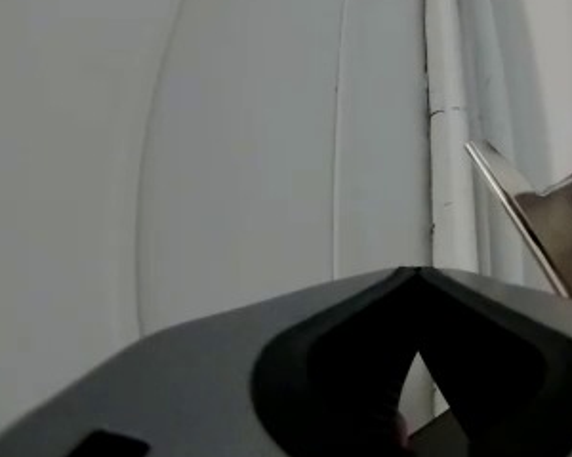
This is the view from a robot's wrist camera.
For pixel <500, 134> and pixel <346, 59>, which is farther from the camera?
I'd go with pixel <500, 134>.
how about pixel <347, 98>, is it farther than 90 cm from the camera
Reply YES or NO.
NO
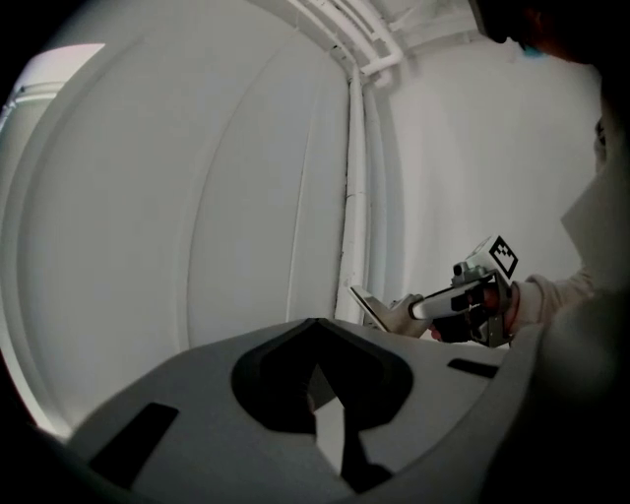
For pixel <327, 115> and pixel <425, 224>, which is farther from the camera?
I'd go with pixel <425, 224>.
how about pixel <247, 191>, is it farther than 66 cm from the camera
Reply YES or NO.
NO
